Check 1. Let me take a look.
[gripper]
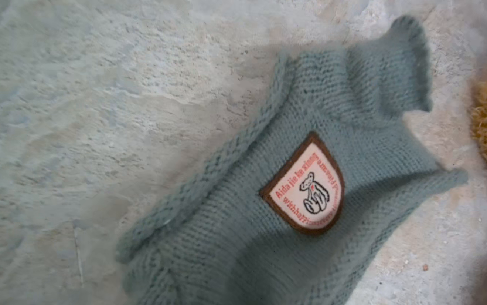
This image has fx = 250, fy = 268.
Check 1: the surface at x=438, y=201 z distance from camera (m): 0.130
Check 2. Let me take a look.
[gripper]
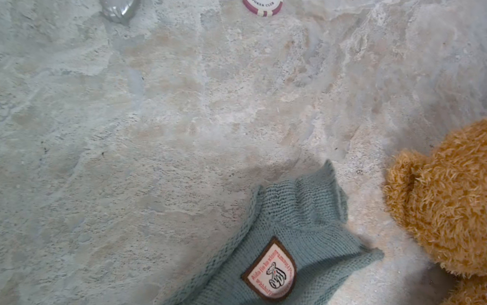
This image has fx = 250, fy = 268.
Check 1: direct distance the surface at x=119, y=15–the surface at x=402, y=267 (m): 0.186
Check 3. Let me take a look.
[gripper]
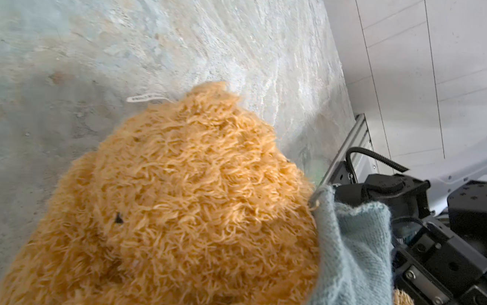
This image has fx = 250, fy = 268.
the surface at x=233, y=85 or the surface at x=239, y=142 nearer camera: surface at x=239, y=142
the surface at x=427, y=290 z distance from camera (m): 0.143
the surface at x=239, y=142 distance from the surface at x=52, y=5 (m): 0.171
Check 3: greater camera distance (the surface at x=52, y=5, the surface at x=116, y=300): surface at x=52, y=5
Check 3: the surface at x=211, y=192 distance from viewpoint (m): 0.110
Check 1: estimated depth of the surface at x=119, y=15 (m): 0.135
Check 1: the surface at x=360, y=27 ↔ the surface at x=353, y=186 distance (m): 0.094
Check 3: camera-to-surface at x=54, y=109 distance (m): 0.185
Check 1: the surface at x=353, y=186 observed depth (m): 0.105
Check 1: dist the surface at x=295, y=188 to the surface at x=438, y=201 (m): 0.096
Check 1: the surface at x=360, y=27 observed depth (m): 0.149
